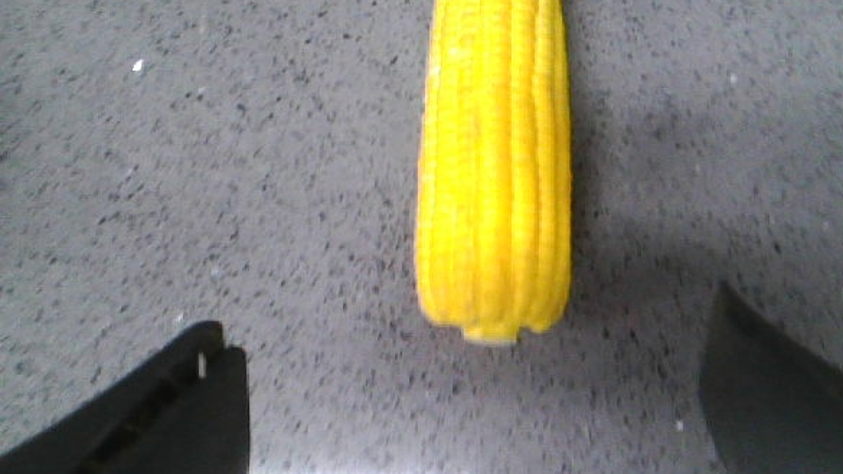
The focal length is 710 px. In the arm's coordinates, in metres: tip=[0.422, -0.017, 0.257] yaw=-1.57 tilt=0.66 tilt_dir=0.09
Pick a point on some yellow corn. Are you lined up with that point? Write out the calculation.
Yellow corn: at (494, 154)
Spot straight below the gripper: (503, 380)
Gap right in the image: about 0.002 m
Gap up in the image: about 0.068 m
Image right, in the arm's axes = (cos(yaw), sin(yaw)) = (cos(-1.57), sin(-1.57)) = (0.001, -1.000)
Image up, in the arm's axes = (-sin(yaw), cos(yaw)) = (1.000, 0.001)
Move = gap right * image right + gap up * image up = 0.002 * (0.001, -1.000) + 0.068 * (1.000, 0.001) = (0.068, -0.002) m
New position = tip + move = (0.422, -0.017) + (0.068, -0.002) = (0.490, -0.019) m
Length of the move = sqrt(0.068^2 + (-0.002)^2) = 0.068 m
Lined up (within 0.02 m)? 0.068 >= 0.02, so no
